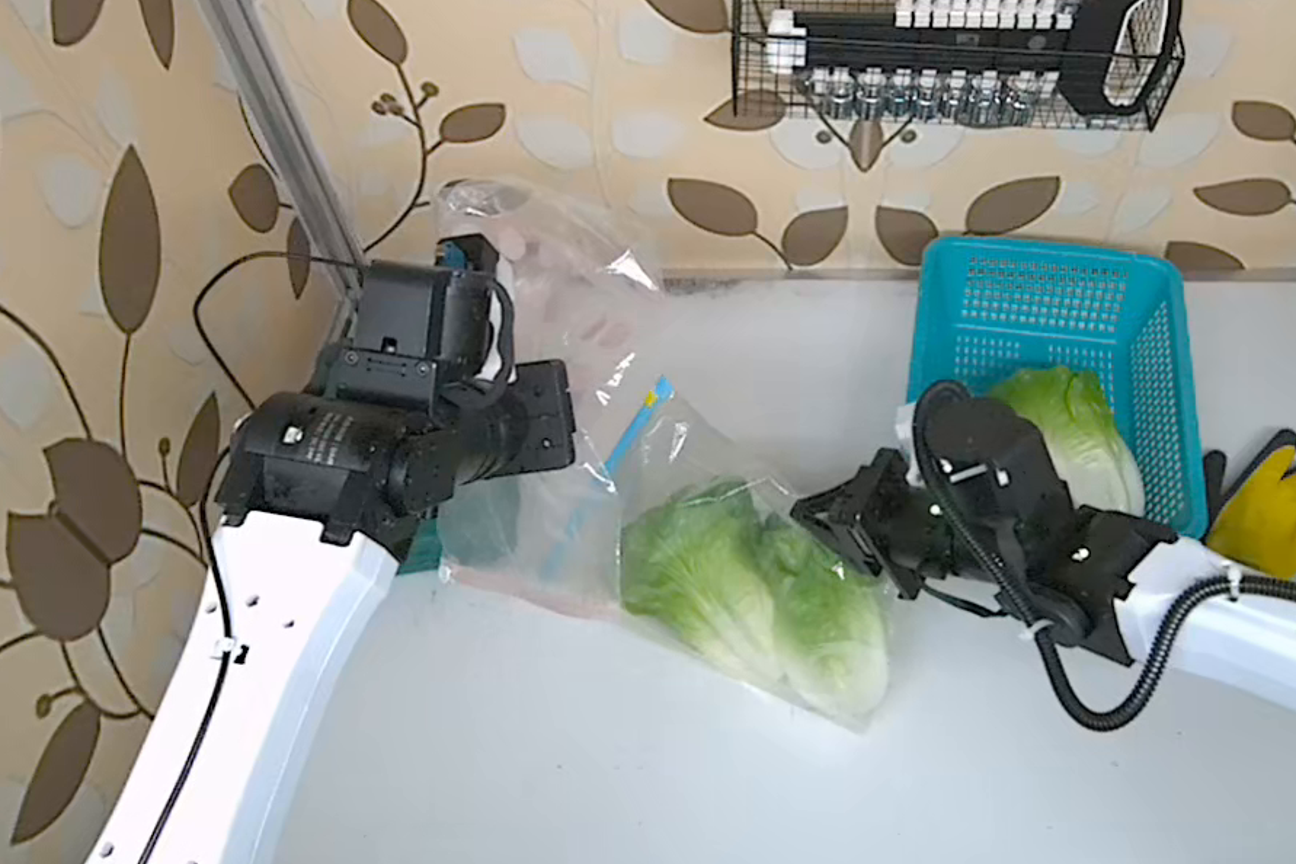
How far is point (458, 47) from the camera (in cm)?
105.1
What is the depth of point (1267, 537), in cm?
96.8
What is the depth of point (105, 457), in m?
0.863
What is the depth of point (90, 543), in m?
0.830
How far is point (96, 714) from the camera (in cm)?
84.5
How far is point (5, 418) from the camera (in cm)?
74.5
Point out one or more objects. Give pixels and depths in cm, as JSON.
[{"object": "socket set black holder", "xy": [1112, 42], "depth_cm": 85.3}]
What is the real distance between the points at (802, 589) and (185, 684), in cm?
46.3
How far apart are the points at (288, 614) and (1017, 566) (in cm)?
39.8
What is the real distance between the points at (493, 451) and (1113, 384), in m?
0.734
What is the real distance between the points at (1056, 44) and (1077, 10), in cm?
3.2
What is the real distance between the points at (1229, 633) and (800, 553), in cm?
35.3
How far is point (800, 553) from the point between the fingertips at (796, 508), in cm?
3.7
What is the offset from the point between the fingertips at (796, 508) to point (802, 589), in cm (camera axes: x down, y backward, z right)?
6.2, 0.1, 0.4
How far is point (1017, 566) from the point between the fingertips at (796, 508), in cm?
22.0
